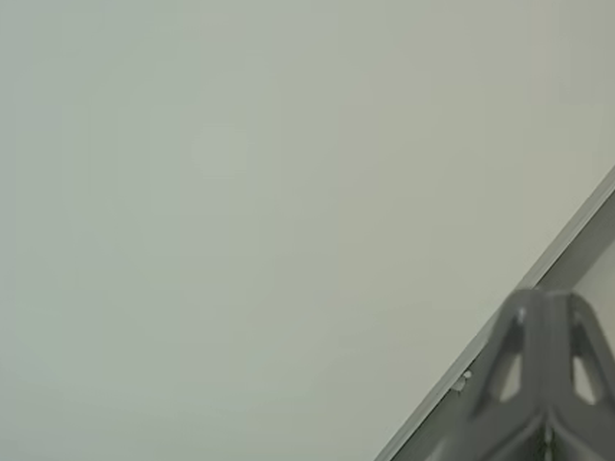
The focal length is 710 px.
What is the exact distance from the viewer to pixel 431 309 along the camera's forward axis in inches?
34.05

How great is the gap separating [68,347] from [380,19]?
1.700 ft

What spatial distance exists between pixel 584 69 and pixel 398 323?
37.5 centimetres

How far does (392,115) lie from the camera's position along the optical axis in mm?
735

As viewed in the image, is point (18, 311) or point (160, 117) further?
point (18, 311)

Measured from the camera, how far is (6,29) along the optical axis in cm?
70.9

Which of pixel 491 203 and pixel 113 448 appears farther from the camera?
pixel 113 448

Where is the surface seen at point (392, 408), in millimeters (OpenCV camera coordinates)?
(108, 241, 956)

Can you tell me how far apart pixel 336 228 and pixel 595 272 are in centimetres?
33.2

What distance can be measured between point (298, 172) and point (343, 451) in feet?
1.44

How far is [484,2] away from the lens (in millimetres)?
671

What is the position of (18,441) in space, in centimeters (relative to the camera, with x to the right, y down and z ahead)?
(-35.4, 26.6, 98.1)

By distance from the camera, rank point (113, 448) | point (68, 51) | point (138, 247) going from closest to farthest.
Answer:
point (68, 51) < point (138, 247) < point (113, 448)

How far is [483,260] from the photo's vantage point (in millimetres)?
824

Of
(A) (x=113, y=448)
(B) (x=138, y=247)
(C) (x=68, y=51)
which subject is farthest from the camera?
(A) (x=113, y=448)

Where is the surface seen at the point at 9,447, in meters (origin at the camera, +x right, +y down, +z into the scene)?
(-0.366, 0.275, 0.987)

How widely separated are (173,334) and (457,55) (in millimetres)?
459

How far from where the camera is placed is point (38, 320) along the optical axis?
0.88m

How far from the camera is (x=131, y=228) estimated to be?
0.81m

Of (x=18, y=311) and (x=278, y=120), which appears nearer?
(x=278, y=120)

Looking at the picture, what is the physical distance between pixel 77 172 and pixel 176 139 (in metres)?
0.10

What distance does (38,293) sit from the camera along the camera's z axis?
0.86m

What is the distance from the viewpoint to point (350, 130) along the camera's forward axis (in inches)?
29.35
